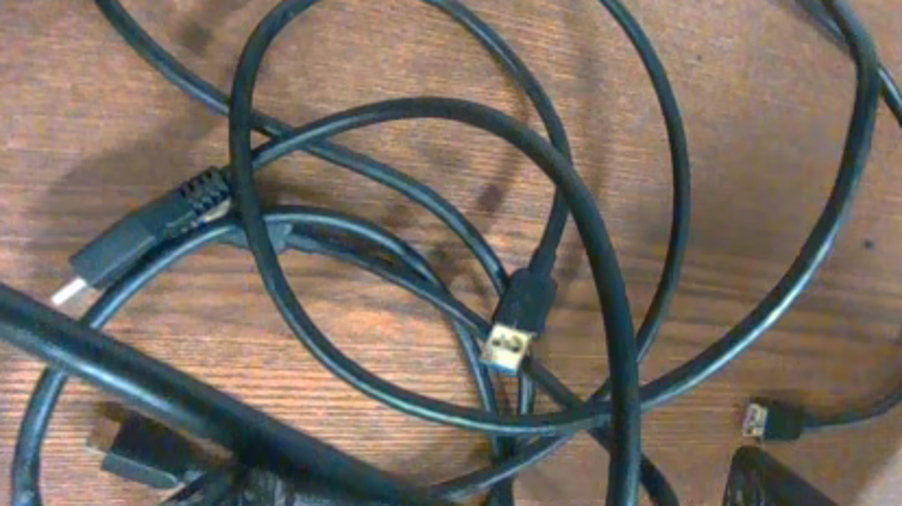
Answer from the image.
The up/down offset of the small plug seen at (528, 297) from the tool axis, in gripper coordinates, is 4.6 cm down.
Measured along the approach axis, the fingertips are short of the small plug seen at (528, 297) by 12.3 cm.
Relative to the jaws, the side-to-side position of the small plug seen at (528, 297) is 0.2 cm right.
